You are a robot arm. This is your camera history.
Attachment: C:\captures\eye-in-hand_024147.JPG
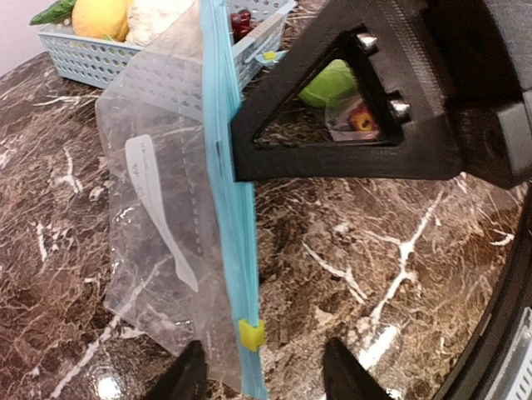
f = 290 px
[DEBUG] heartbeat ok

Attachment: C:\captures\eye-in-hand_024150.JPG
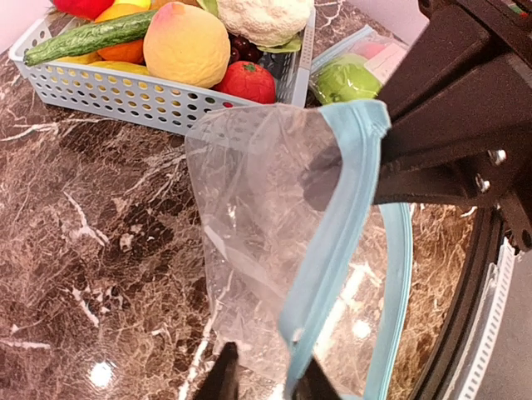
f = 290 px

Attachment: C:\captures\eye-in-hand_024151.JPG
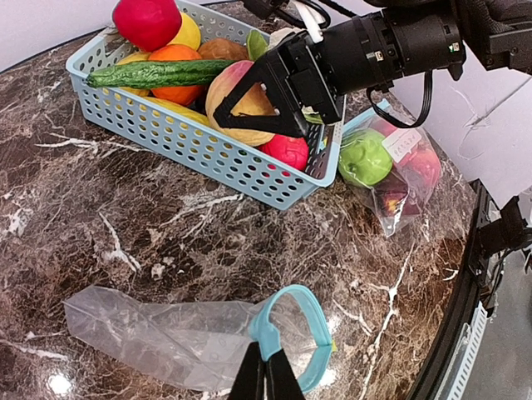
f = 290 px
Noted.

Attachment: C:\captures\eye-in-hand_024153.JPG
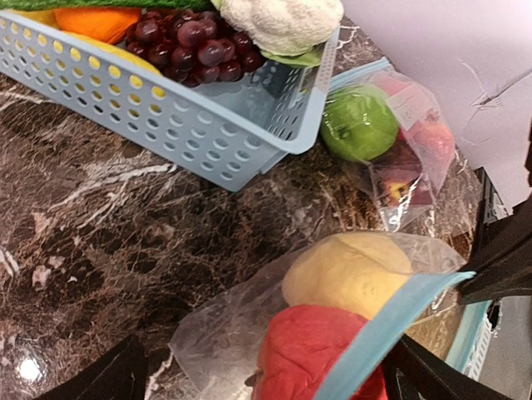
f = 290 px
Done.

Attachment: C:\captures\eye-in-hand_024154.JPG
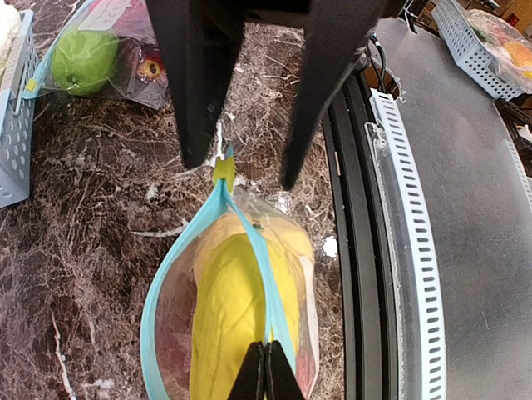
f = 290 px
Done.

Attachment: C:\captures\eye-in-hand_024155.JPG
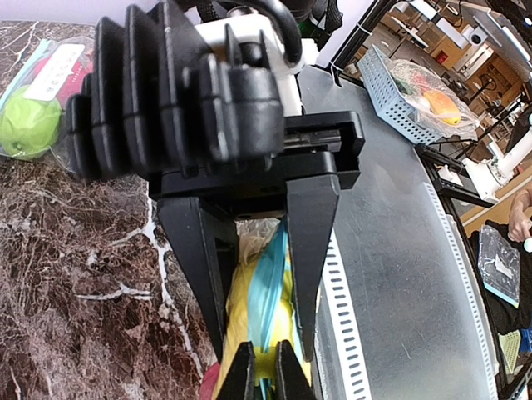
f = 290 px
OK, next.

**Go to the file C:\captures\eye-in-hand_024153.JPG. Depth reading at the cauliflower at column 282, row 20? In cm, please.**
18.4 centimeters

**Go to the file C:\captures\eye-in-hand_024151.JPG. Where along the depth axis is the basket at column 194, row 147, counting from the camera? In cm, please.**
27.2 centimeters

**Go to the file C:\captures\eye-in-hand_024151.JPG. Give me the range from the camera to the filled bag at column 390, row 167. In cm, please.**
33.4 centimeters

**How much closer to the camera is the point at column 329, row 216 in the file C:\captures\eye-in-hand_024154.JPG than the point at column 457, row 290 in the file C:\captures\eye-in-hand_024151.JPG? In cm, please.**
12.3 centimeters

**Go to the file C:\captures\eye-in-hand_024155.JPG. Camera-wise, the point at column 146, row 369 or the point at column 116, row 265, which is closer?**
the point at column 146, row 369

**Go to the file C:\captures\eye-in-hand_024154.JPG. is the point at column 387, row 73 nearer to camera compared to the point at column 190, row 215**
no

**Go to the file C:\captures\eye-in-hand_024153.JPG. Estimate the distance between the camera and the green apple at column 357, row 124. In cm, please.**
22.9 centimeters

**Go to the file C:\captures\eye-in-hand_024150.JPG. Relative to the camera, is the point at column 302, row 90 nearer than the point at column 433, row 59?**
no

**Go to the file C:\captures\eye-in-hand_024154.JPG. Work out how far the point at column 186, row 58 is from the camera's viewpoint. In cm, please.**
8.6 centimeters

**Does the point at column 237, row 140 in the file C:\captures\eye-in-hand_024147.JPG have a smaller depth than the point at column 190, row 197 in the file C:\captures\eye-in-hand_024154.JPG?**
yes

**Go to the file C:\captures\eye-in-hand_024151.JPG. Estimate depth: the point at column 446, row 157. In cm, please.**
55.5 centimeters

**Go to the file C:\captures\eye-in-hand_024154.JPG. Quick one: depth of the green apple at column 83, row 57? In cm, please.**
20.3 centimeters

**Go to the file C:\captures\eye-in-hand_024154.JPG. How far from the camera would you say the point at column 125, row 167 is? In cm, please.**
23.7 centimeters

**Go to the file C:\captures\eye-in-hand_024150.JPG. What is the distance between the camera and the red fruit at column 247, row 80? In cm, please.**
23.6 centimeters

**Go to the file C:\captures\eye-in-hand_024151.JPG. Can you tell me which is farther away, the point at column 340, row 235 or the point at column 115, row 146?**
the point at column 340, row 235

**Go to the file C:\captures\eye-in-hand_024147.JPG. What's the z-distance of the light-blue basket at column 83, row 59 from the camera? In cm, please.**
26.4 centimeters

